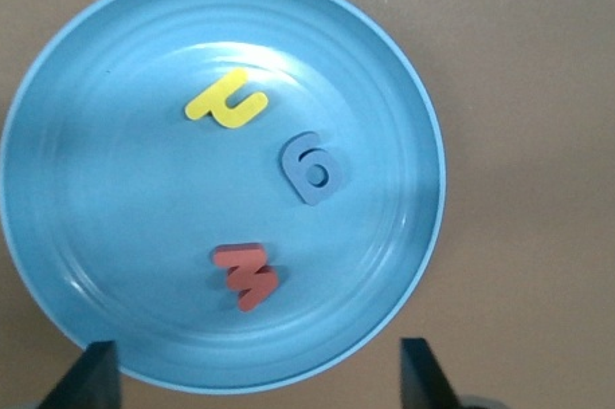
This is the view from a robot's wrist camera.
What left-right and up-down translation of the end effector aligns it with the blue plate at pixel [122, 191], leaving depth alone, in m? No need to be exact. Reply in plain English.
Move 0.07 meters left and 0.04 meters up.
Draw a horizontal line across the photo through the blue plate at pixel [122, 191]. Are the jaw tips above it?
Nope.
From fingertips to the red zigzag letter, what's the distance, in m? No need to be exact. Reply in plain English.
roughly 0.09 meters
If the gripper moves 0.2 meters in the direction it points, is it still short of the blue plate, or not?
Nope
